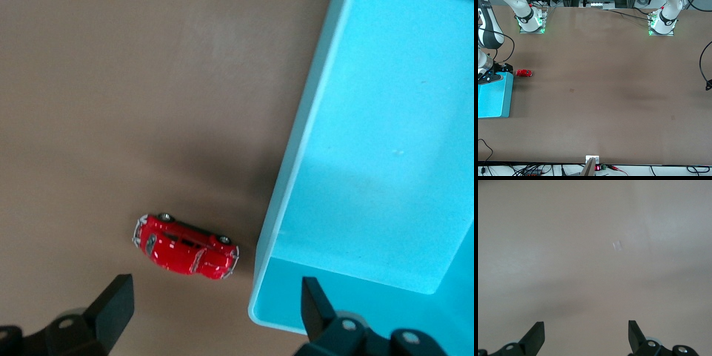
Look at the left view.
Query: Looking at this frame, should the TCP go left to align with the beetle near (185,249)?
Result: Yes.
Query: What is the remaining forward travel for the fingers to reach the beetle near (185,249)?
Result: 12.6 cm or so.
